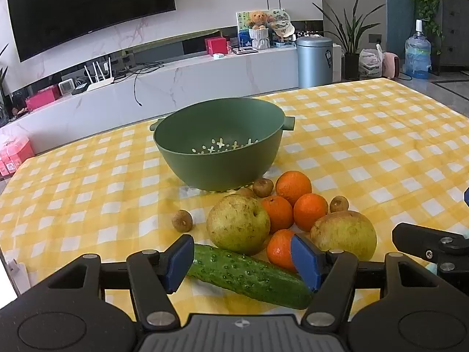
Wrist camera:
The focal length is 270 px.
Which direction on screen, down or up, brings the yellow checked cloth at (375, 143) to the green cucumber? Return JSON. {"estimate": "down"}
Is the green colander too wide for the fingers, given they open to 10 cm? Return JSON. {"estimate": true}
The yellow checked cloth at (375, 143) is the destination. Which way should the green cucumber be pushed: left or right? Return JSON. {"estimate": "right"}
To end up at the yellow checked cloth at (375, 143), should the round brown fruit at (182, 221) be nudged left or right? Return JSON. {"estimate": "right"}
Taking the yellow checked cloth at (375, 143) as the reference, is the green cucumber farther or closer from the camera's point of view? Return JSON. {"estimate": "closer"}
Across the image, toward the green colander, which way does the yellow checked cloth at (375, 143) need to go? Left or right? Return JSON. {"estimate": "left"}
